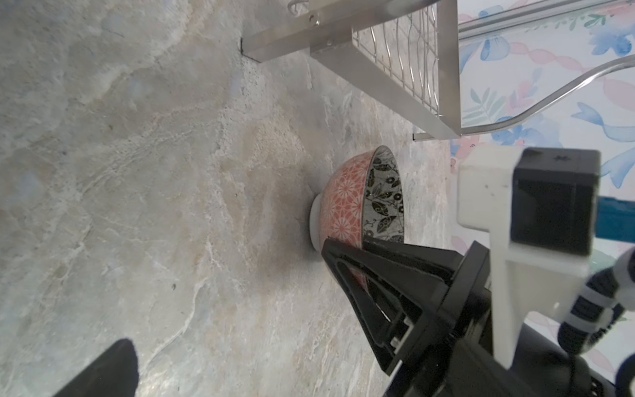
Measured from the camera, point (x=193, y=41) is 17 cm away.
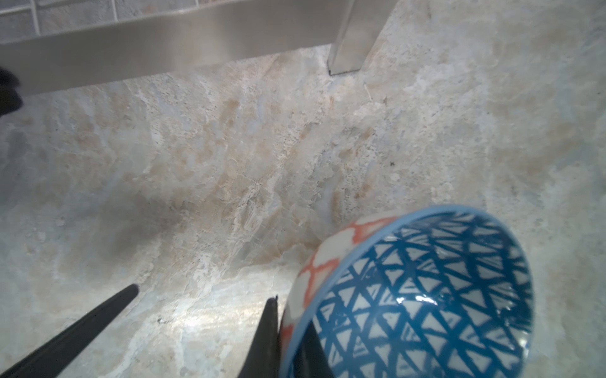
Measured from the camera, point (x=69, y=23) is 14 cm away.
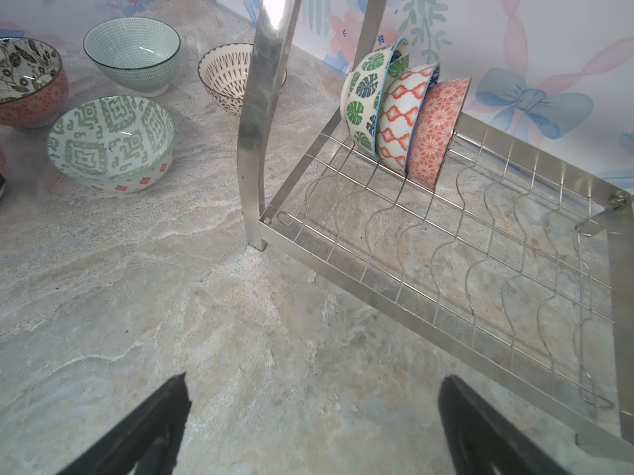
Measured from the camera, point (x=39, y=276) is 26 cm away.
